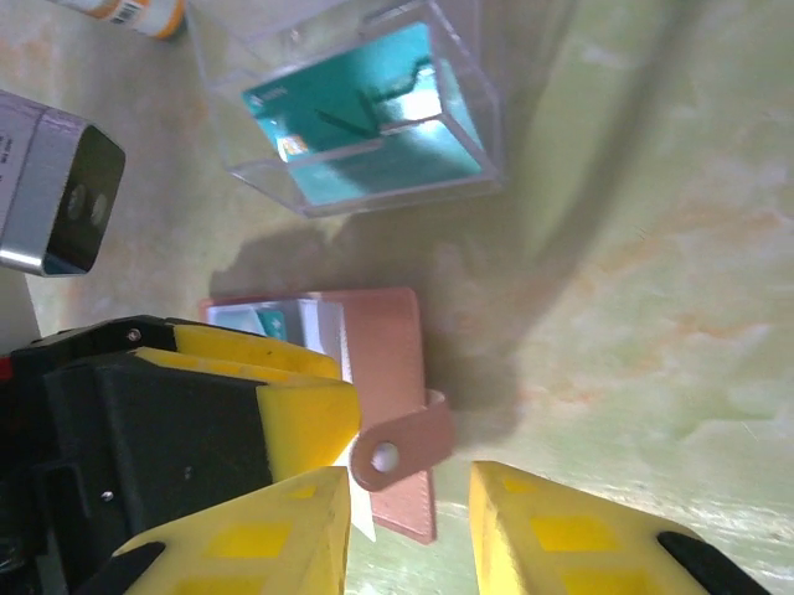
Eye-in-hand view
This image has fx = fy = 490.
With a tolerance of 3 centimetres, is the gripper pointed at the teal credit card near (360, 124)? Reply YES or NO.
NO
Still short of the teal credit card near (360, 124) after the jaws advance 8.3 centimetres straight ahead? Reply YES or NO.
YES
